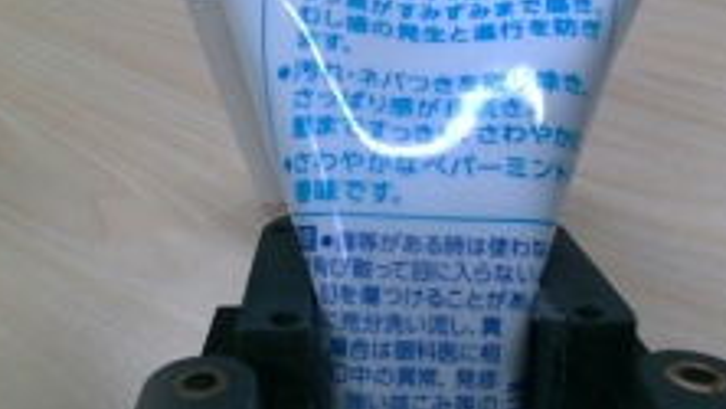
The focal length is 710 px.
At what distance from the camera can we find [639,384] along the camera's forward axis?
7.2cm

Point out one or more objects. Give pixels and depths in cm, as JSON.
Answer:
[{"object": "tube", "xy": [436, 80], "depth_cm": 8.0}]

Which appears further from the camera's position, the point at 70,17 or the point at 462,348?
the point at 70,17

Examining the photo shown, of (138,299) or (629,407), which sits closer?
(629,407)

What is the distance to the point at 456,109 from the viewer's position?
0.262ft

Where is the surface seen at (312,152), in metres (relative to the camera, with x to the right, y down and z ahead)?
(-0.006, -0.006, 0.082)

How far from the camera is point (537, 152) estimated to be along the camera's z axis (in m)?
0.080

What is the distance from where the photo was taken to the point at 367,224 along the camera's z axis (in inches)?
3.17

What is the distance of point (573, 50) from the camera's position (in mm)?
80

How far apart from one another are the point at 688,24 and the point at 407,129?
11.76 inches

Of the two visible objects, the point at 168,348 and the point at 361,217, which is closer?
the point at 361,217

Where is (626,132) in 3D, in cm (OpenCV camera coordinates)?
(10.5, -2.9, 28.9)

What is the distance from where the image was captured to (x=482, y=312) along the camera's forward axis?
80 mm

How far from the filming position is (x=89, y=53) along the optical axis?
1.191 ft

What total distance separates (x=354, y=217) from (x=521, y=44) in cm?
2.7

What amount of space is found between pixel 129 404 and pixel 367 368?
0.170 metres

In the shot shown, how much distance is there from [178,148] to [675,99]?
8.29 inches

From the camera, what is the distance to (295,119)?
0.082 m
